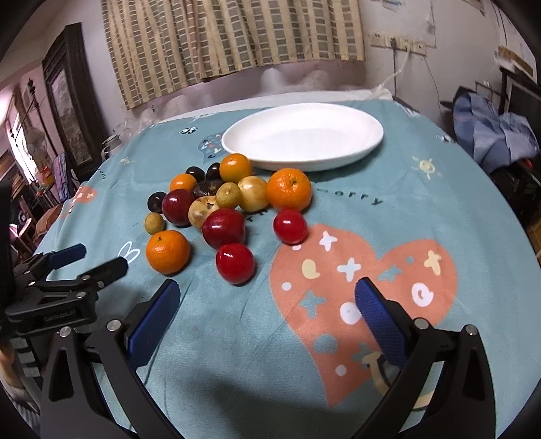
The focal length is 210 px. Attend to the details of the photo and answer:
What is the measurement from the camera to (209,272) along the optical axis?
174 millimetres

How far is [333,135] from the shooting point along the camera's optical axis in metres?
0.323

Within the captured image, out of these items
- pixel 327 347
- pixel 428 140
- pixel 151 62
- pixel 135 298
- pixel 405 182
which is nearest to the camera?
pixel 327 347

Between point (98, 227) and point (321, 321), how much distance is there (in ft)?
1.138

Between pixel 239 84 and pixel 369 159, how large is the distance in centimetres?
103.1

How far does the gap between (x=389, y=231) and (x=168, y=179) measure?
0.325 metres

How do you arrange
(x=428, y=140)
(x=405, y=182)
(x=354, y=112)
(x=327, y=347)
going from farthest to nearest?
(x=354, y=112), (x=428, y=140), (x=405, y=182), (x=327, y=347)

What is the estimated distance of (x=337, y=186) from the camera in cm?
22.8

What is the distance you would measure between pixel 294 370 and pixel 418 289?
103mm

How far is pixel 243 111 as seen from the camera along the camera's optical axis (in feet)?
1.693

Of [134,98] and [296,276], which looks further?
[134,98]

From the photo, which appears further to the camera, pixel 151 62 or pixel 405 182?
pixel 151 62

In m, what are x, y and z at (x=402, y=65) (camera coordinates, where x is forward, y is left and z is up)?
(0.707, -0.695, 0.807)

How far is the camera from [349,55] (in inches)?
26.95

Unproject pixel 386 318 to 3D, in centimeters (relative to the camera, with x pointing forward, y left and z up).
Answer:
(7.0, -4.8, -4.1)

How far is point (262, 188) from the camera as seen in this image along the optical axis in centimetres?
21.1

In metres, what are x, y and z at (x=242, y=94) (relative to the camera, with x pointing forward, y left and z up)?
(1.017, 0.155, 0.703)

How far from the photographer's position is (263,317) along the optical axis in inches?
5.35

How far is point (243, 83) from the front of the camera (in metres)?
0.971

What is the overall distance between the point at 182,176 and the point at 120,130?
146.8cm

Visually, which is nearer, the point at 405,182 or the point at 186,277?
the point at 186,277

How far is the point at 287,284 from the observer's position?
0.152 m

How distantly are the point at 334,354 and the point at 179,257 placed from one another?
0.486ft
